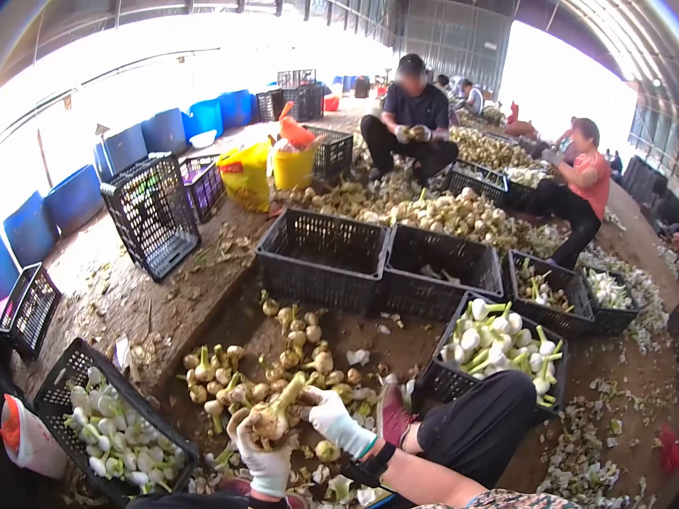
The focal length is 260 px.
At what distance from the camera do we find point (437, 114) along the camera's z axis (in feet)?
5.02

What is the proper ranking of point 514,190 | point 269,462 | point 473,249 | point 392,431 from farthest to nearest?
1. point 514,190
2. point 473,249
3. point 392,431
4. point 269,462

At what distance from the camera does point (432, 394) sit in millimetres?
700

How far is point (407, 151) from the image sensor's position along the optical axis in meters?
1.74

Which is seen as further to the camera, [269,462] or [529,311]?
[529,311]

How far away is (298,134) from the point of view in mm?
1295

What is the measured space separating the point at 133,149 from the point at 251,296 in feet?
6.07

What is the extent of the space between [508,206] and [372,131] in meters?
1.15

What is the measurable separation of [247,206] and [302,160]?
405 mm

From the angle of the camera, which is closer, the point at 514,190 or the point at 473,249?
the point at 473,249

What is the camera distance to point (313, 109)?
2982 mm

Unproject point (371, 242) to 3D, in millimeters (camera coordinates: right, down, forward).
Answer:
(133, -48, 1078)

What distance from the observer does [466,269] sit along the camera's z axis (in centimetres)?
106.9

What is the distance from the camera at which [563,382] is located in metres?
0.49

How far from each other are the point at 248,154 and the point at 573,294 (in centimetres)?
167.4

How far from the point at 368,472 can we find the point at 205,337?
0.78m

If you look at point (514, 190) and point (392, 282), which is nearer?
point (392, 282)

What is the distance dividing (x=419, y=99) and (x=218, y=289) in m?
1.67

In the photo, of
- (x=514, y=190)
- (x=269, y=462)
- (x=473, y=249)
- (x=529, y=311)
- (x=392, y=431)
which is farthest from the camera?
(x=514, y=190)

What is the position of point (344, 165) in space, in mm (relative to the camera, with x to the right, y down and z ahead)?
(26, -567, 1594)

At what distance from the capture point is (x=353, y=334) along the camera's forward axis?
910 millimetres

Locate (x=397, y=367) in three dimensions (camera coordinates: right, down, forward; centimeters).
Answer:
(19.6, 38.0, 81.2)

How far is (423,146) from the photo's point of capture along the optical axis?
1.60 metres
